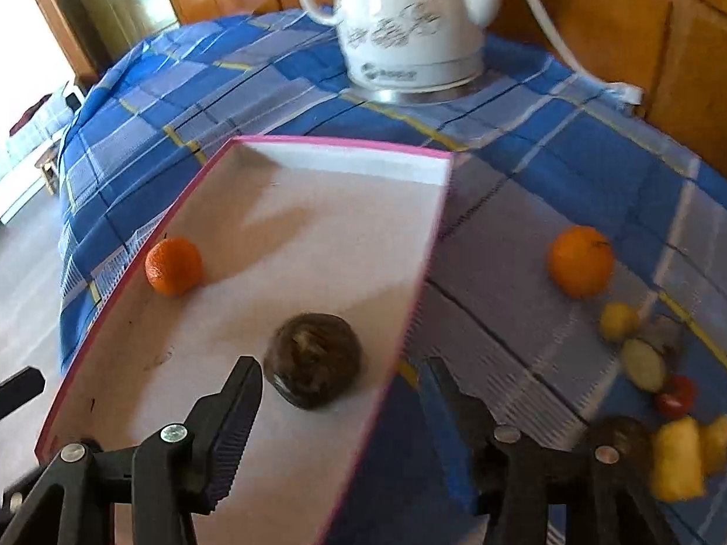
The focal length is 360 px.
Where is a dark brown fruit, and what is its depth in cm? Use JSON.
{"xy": [315, 360], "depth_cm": 16.3}
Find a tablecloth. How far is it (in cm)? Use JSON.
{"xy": [551, 164], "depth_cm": 24.0}
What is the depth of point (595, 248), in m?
0.16
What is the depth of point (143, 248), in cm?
23.3
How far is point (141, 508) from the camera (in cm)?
4.9
